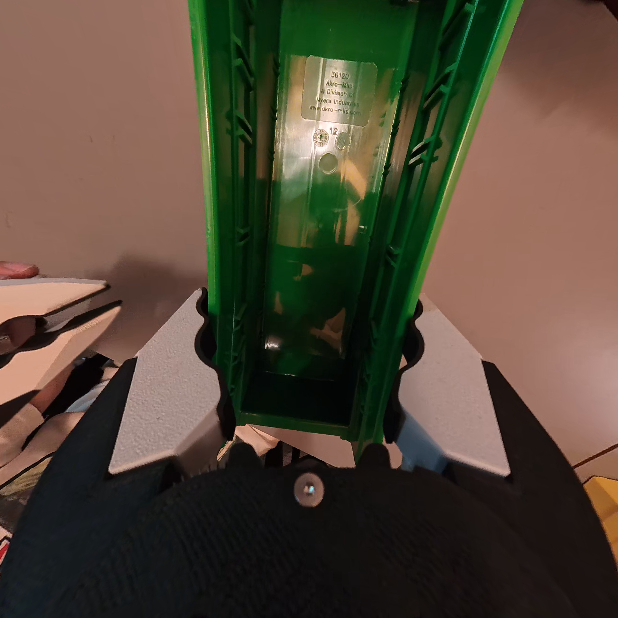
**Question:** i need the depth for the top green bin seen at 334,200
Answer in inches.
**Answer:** 6.8in

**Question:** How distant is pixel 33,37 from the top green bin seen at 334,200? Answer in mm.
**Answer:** 306mm

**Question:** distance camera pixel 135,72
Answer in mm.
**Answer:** 230mm

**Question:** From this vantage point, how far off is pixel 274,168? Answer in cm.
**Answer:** 16.9cm

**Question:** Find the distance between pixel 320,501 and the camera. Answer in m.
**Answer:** 0.049m

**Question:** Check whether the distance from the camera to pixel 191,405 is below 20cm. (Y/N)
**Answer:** Y

